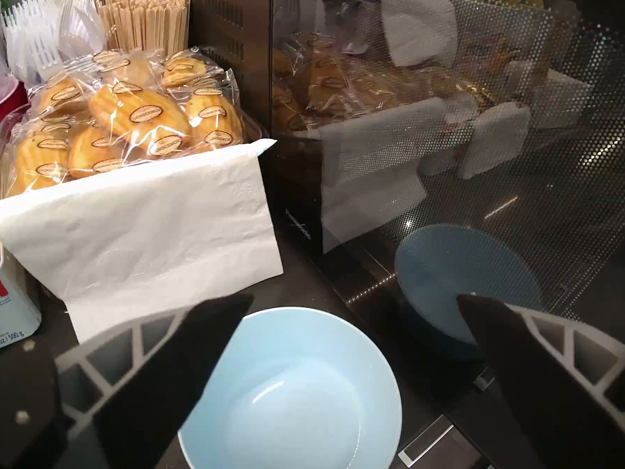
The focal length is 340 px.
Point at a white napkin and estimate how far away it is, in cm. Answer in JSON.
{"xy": [142, 223], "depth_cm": 20.9}
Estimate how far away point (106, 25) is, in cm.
31.6
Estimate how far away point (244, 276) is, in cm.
27.2
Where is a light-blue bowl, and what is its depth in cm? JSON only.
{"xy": [296, 423], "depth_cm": 20.4}
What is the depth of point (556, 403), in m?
0.066
